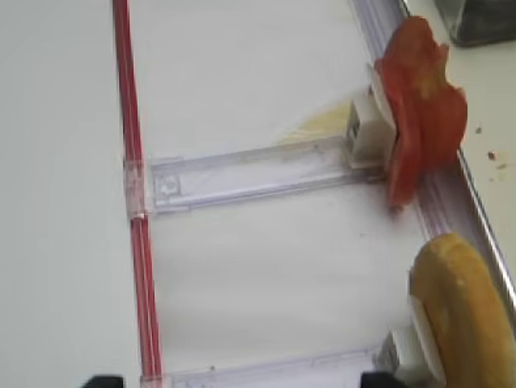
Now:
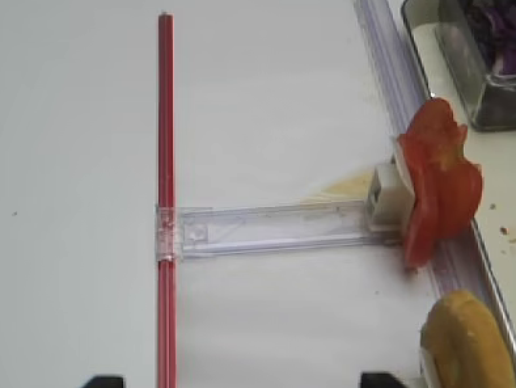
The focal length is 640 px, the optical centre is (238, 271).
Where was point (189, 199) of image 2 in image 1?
[157, 149]
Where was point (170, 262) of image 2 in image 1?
[143, 220]
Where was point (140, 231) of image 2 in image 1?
[108, 188]
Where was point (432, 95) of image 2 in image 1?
[409, 10]
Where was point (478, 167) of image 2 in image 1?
[461, 91]
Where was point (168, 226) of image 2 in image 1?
[137, 180]
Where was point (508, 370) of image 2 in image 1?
[502, 319]
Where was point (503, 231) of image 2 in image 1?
[491, 156]
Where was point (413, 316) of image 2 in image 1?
[399, 256]
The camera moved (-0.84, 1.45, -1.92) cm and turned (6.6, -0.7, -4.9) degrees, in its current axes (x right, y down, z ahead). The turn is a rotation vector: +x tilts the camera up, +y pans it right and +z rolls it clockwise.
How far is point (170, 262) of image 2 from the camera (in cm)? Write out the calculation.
Match in image 1: (143, 220)
Lens distortion: small
Without the rotation = (143, 220) rotated by (-6.6, 0.7, 4.9) degrees = (153, 286)
Shift in y = 286 - 262 = 24 px
Pixels from centre = 286 - 271 = 15 px
Depth = (focal length * move down - pixels from centre * move ahead) / shift = (640 * 1.45 - 15 * (-1.92)) / 24 = (928 - (-28.8)) / 24 = 956.8 / 24 = 39.9 cm
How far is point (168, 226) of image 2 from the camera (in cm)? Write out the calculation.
Match in image 1: (137, 180)
Lens distortion: small
Without the rotation = (137, 180) rotated by (-6.6, 0.7, 4.9) degrees = (151, 247)
Shift in y = 247 - 226 = 21 px
Pixels from centre = 247 - 271 = -24 px
Depth = (focal length * move down - pixels from centre * move ahead) / shift = (640 * 1.45 - (-24) * (-1.92)) / 21 = (928 - 46.08) / 21 = 881.92 / 21 = 42.0 cm
